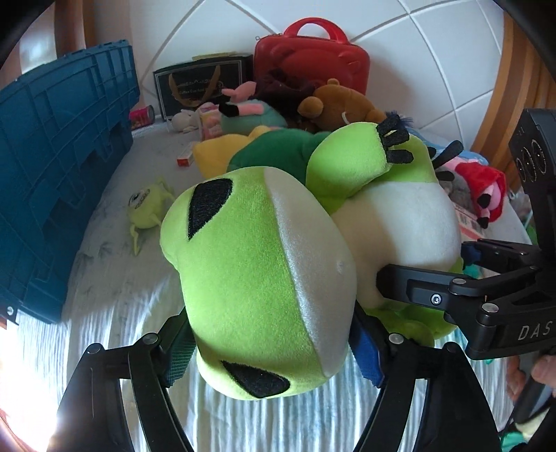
If I'm looking through this camera, how far away is point (x=364, y=331) in cm?
Answer:
8.0 centimeters
how far between point (x=364, y=331) and point (x=406, y=225)
Use cm.
Answer:
6.9 centimeters
Can you tell how far point (x=406, y=225) is from the camera in cm?
Answer:
11.0 centimeters
Between point (x=264, y=82) and point (x=199, y=83), which is nearer the lens?
Answer:
point (x=264, y=82)
How long would a straight line from point (x=97, y=187) to point (x=264, y=82) be in cm?
Answer:
37.2 centimeters
